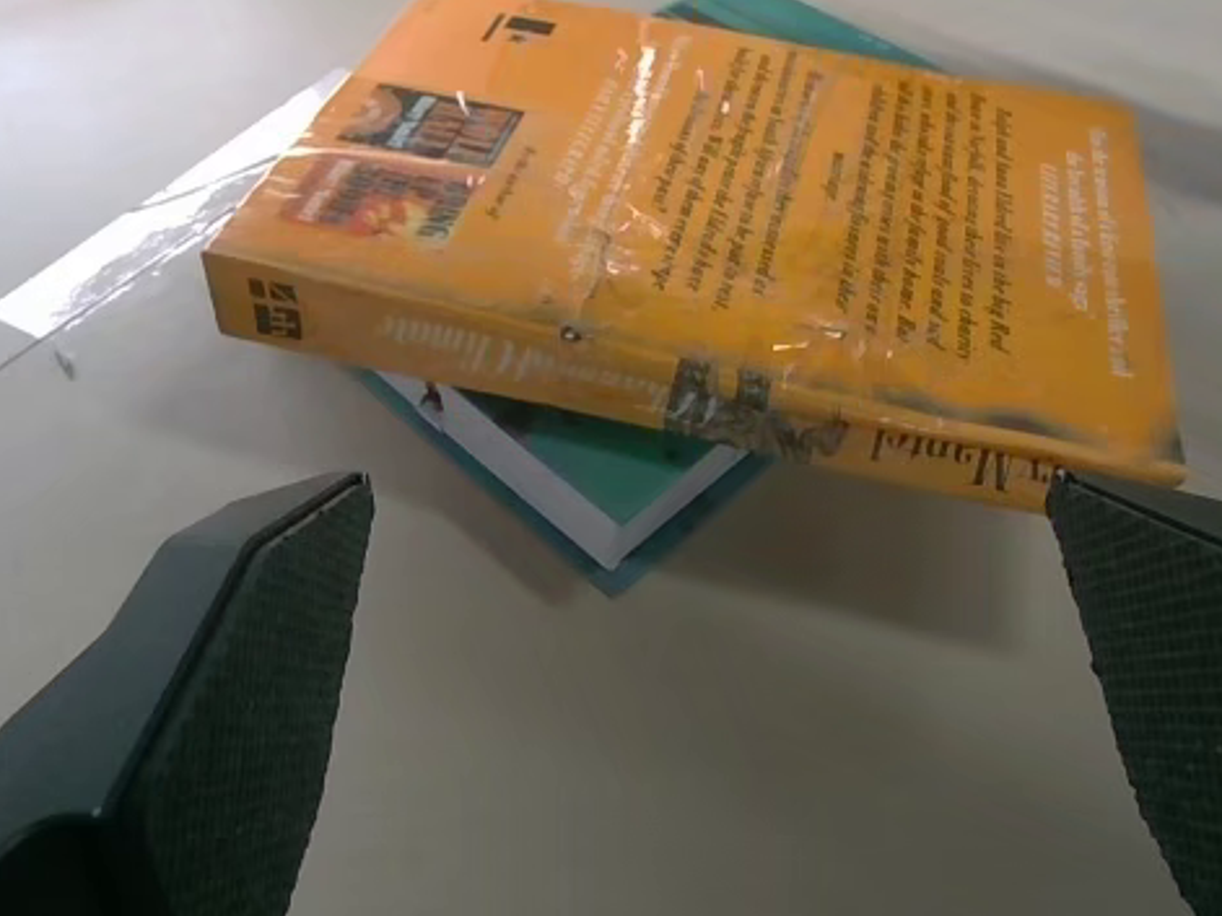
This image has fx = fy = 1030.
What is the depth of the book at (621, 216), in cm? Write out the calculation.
True span ≈ 23.1 cm
Edge pixels: (290, 150), (1165, 326)
Span in the image = √((1165 − 290)² + (326 − 150)²) = 893 px
Depth = focal length × true span / span in the image = 1030 × 23.1 / 893 = 26.6 cm
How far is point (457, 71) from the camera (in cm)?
30.7
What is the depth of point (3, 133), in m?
0.349
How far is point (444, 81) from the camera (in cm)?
30.2
